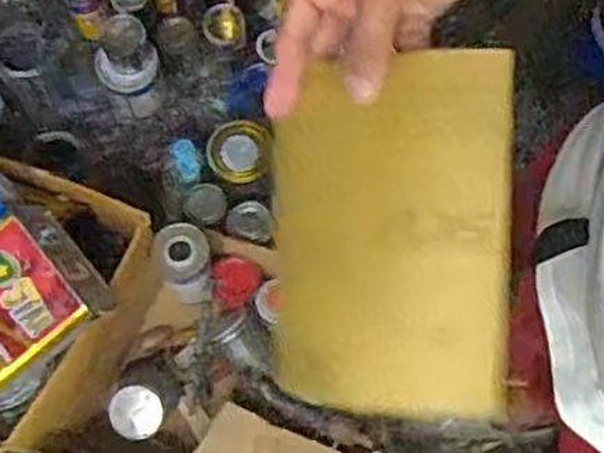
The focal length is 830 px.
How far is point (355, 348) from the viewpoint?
0.447 metres

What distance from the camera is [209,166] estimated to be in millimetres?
1308

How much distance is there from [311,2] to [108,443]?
0.986 meters

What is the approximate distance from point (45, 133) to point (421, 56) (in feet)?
3.345

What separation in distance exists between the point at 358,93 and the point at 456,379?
15.8cm

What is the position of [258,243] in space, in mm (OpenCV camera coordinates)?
(-67, 26, 1290)

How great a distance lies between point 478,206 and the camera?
0.429m

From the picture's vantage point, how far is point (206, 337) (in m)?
1.290

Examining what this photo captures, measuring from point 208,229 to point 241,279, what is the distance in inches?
3.87

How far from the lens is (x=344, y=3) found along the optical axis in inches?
17.40

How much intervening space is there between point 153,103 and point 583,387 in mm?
1044

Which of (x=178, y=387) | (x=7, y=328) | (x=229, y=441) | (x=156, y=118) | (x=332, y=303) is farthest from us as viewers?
(x=156, y=118)

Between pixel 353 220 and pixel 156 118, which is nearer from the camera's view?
pixel 353 220

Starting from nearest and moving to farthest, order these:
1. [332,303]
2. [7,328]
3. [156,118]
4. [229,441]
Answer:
[332,303] → [7,328] → [229,441] → [156,118]

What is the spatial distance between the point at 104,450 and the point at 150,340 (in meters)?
0.182

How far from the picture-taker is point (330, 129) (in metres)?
0.461

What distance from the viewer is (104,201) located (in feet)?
3.802

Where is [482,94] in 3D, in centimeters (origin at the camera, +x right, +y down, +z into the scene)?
(9.2, -6.7, 41.9)

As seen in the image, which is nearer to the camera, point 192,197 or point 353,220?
point 353,220

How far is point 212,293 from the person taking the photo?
50.48 inches

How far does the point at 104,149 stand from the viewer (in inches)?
56.93

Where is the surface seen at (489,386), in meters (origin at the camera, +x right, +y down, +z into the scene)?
(0.096, 0.082, 0.426)

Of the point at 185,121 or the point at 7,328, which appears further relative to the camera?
the point at 185,121
